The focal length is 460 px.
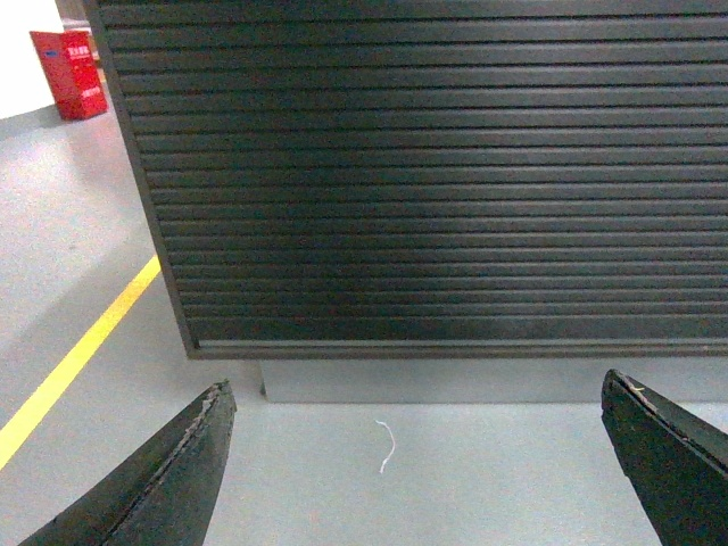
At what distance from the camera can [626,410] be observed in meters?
0.090

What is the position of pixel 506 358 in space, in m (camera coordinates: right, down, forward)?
(0.235, 0.134, 0.818)

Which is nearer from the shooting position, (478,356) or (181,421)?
(181,421)

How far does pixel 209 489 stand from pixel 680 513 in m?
0.085

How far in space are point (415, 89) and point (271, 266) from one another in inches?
11.90

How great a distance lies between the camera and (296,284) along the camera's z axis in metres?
0.620

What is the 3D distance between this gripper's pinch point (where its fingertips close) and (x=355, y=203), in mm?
456

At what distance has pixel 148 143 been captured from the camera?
0.574 meters

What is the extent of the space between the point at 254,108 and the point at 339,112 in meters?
0.096

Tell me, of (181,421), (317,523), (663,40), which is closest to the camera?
(181,421)

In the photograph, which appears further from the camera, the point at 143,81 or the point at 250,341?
the point at 250,341

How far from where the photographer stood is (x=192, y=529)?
3.24 inches

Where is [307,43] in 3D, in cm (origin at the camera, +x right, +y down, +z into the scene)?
(-6.9, -24.9, 47.4)

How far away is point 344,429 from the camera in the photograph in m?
0.797

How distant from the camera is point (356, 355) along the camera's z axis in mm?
737

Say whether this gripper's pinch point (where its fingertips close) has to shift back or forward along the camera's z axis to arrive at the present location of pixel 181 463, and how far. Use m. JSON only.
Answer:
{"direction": "back", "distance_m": 0.023}

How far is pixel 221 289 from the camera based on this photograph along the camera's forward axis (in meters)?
0.678

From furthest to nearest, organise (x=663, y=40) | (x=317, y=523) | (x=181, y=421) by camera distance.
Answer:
(x=317, y=523) > (x=663, y=40) > (x=181, y=421)

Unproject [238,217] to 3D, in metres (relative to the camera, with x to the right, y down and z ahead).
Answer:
(-0.175, -0.085, 0.590)

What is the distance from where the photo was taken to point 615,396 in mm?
94

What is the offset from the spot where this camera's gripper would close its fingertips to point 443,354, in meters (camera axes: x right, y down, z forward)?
(0.102, 0.092, 0.646)

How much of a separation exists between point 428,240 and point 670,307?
379 mm

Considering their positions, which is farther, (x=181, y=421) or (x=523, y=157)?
(x=523, y=157)

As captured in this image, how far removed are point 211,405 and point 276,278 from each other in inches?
22.72

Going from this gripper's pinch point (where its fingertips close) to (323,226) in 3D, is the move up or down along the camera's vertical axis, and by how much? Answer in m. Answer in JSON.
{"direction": "up", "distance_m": 0.092}

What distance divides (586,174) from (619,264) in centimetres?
12.1

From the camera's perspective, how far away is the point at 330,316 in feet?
2.223
